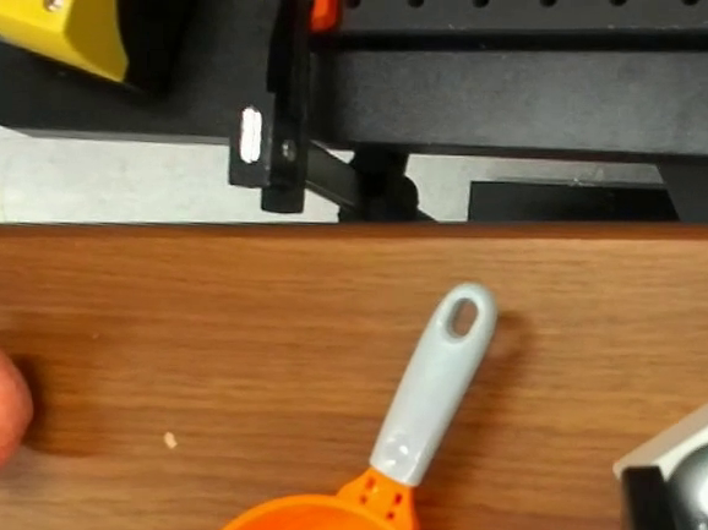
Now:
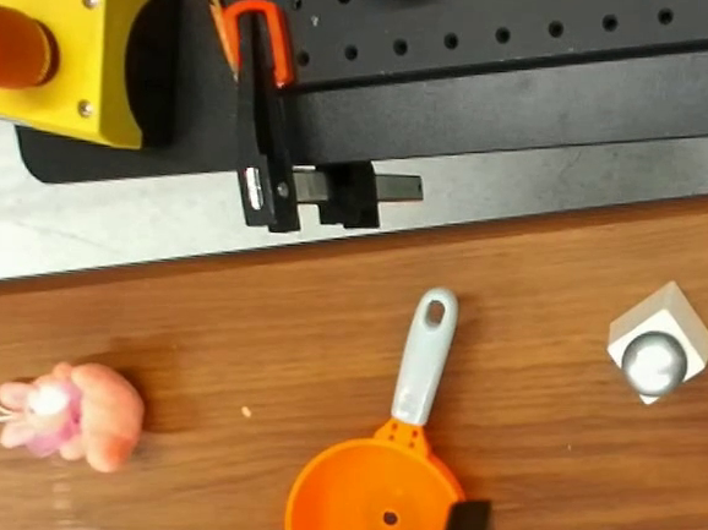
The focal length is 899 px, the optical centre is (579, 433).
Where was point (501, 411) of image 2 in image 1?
[530, 492]
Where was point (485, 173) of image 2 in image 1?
hidden
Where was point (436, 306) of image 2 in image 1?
[466, 308]
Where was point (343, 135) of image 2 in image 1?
[385, 109]
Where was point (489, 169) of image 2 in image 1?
hidden
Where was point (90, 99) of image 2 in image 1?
out of view
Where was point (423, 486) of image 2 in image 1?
out of view
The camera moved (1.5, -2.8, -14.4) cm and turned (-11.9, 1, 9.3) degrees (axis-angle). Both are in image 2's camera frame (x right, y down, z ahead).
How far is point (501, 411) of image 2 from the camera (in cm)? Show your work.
Same point in image 1: (530, 492)
Lens distortion: small
Corrected for the turn = (530, 492) rotated by (11.9, -1, -9.3) degrees = (509, 314)
Shift in y = 314 − 411 = -97 px
Pixels from centre = 314 − 433 = -119 px
Depth = (focal length × move down − pixels from centre × move ahead) ÷ shift = (899 × (-2.8) − (-119) × (-14.4)) ÷ (-97) = (-2517.2 − 1713.6) ÷ (-97) = -4230.8 ÷ (-97) = 43.6 cm
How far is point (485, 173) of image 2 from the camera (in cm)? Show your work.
Same point in image 1: hidden, so can't triangulate
Estimated depth ≈ 111.6 cm
